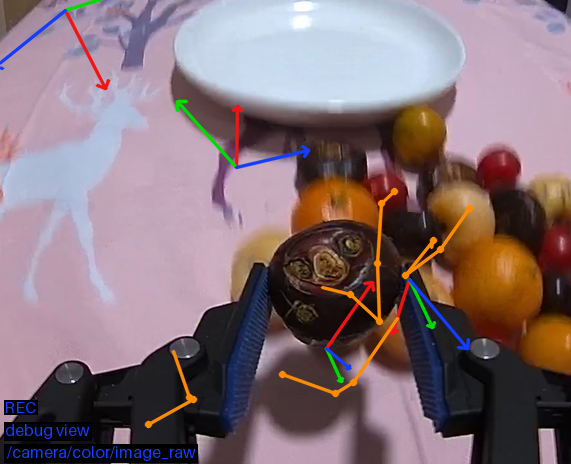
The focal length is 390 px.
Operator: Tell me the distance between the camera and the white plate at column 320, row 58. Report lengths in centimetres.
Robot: 32.9
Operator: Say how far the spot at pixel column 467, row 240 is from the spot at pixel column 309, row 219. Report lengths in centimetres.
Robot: 8.2
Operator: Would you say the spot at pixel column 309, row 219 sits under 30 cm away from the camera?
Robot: yes
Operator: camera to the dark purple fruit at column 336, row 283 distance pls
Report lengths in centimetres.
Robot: 10.7
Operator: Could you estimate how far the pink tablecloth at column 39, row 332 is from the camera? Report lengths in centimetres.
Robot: 18.1
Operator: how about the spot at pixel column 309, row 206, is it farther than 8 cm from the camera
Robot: yes
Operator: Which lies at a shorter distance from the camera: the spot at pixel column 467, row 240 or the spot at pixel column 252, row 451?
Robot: spot at pixel column 252, row 451
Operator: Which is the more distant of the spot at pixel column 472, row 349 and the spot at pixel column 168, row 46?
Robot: spot at pixel column 168, row 46
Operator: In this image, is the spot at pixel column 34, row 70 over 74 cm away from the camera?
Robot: no
